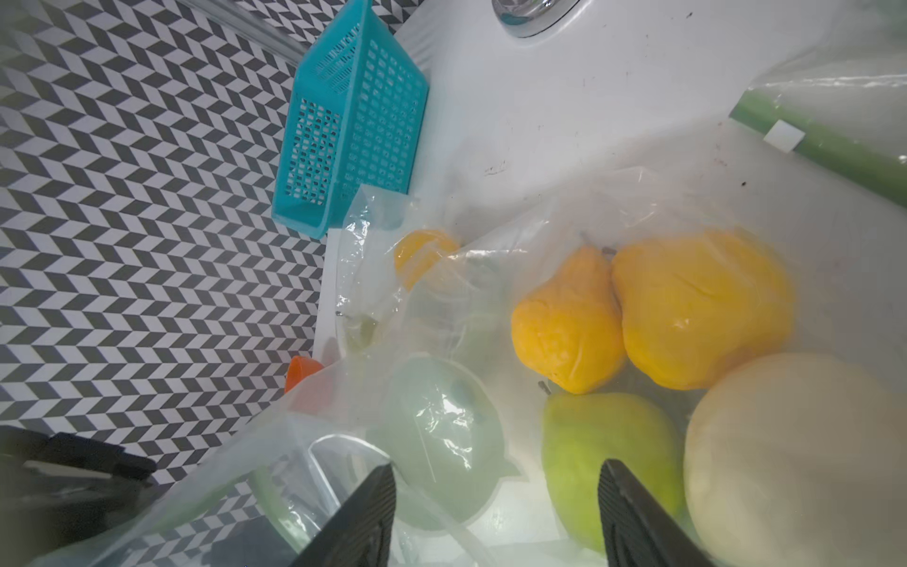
how much left or right till im lined up with the green pear at x=603, y=442
Use cm.
Answer:
5.7 right
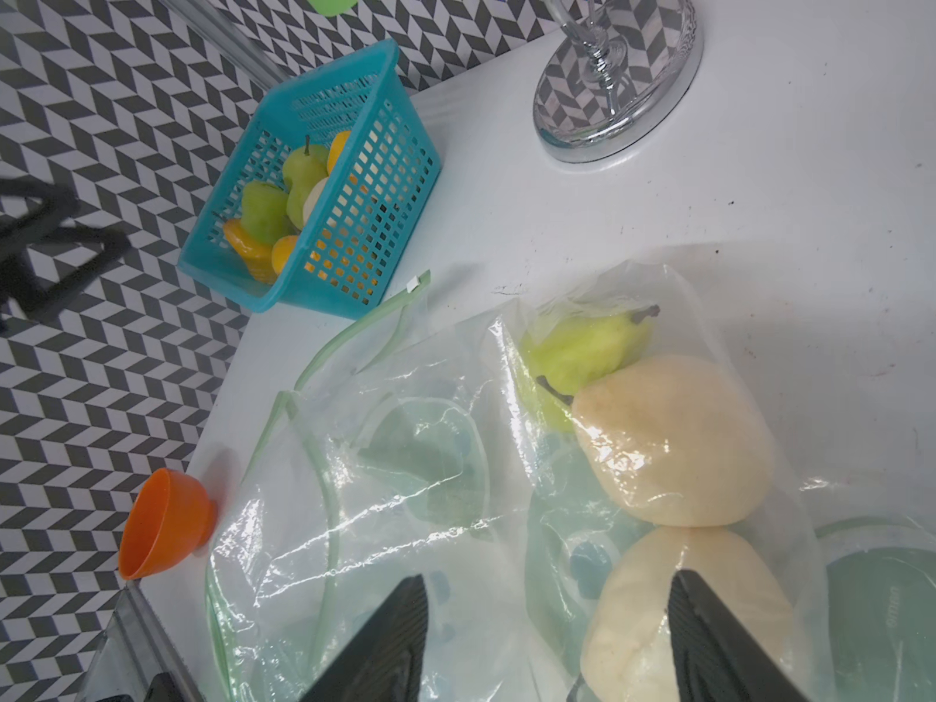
how much left or right till im lined up with the green pear at x=588, y=352
Use cm.
Answer:
3.0 right
